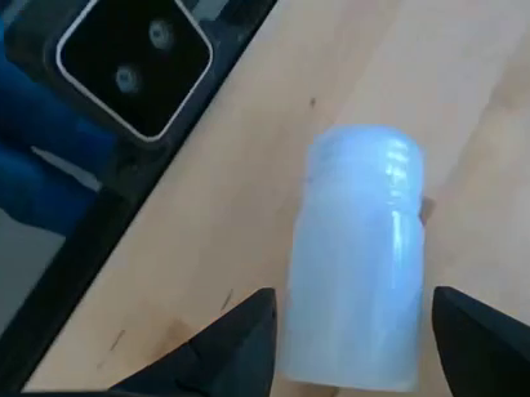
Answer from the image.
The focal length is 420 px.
claw tip to the white bottle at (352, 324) distance:
0.016 m.
